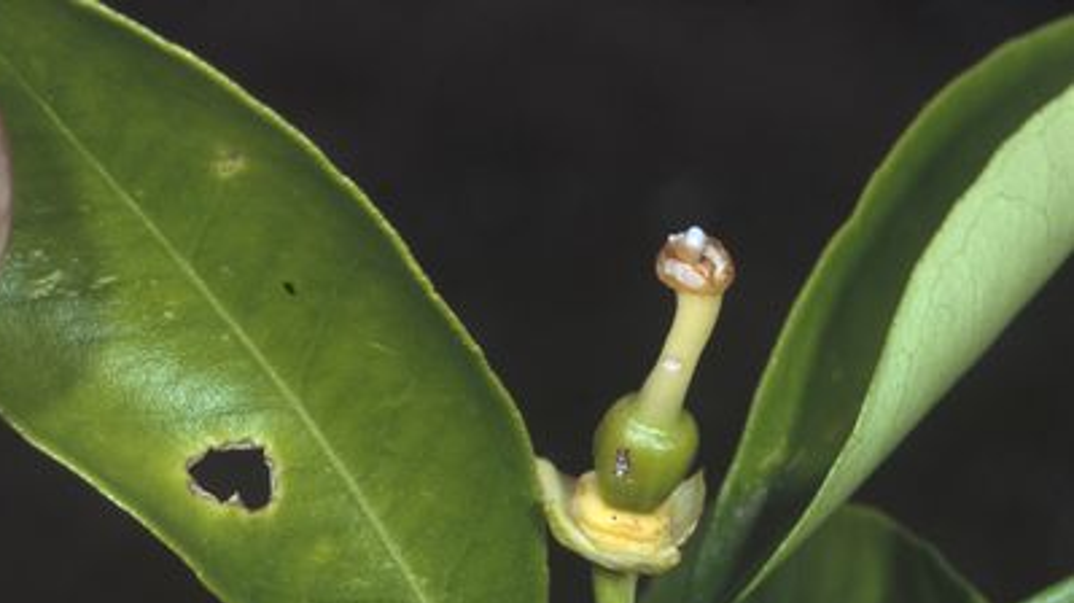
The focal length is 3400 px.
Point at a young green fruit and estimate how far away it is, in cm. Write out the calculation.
Location: (658, 407)
Edge pixels: (625, 510), (709, 238)
Size in pixels = sqrt((709 - 625)^2 + (510 - 238)^2) = 285 px
Real size: about 1.5 cm
Distance = focal length * real size / size in pixels = 3400 * 1.5 / 285 = 17.9 cm
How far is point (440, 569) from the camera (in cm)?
18.9
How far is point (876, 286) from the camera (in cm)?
18.6
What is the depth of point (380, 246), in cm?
17.8
